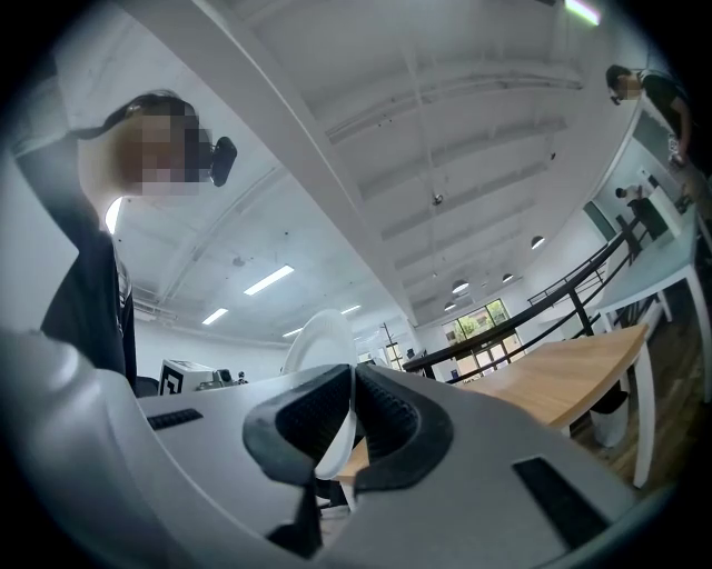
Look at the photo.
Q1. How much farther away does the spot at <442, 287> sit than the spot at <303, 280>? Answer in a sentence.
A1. The spot at <442, 287> is 2.75m farther back.

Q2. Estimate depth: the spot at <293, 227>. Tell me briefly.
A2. 3.19m or so.

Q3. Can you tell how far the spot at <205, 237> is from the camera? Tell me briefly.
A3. Maybe 2.38m.

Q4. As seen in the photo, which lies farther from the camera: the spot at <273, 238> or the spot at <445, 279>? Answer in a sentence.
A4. The spot at <445, 279> is further.

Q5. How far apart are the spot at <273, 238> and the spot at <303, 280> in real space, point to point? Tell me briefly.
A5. Around 1.88m.

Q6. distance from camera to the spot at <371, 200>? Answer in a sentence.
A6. It's roughly 2.95m from the lens.

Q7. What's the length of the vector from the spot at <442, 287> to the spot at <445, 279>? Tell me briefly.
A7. Estimated: 0.84m.

